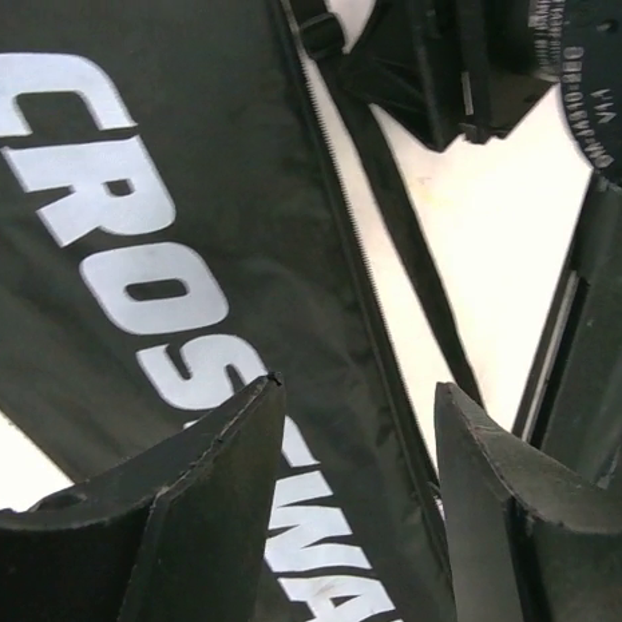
Prompt: Along the horizontal axis, does the gripper sit right of the zipper @ (423, 475)? Yes or no?
Response: No

Prompt: Versus the bag @ (76, 194), is the zipper @ (423, 475) further right or further left in the image?
Response: Right

Prompt: As seen in the frame, should the bag @ (76, 194) be carried up or down to reach the zipper @ (423, 475)?
Response: Down

Prompt: Moving 7 in along the pointing direction, do the gripper's fingertips overshoot the bag @ (76, 194)? Yes or no?
Response: Yes

